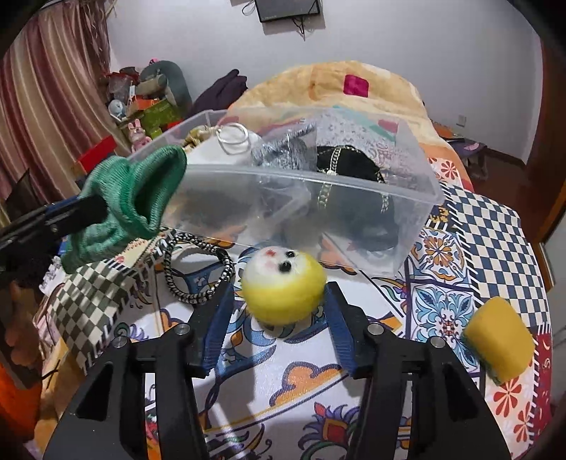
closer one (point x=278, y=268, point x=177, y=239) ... Point x=278, y=268
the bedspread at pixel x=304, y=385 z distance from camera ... 0.10 meters
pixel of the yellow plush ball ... x=283, y=286
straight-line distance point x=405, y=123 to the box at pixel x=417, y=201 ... 0.14 meters
